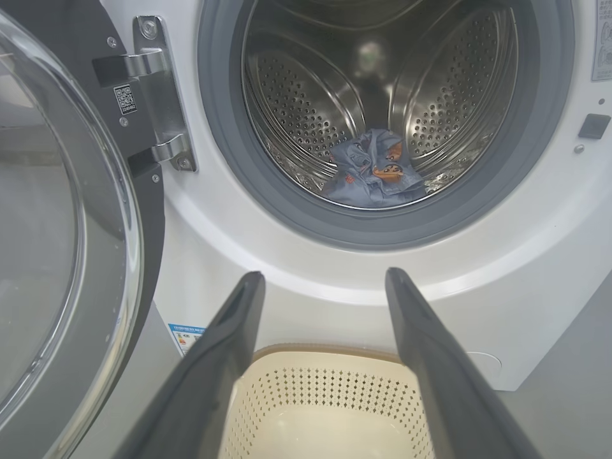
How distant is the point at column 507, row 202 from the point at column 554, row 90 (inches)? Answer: It comes to 4.5 inches.
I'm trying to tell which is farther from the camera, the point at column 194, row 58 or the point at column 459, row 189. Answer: The point at column 459, row 189 is farther.
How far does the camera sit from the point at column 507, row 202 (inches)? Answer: 12.0 inches.
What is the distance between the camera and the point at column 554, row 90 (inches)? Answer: It's roughly 9.1 inches from the lens.
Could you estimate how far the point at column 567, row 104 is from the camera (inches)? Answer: 9.4 inches or so.
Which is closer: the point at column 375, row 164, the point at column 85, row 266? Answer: It looks like the point at column 85, row 266 is nearer.
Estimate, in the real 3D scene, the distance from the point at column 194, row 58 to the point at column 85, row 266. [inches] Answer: I'd say 7.5 inches.
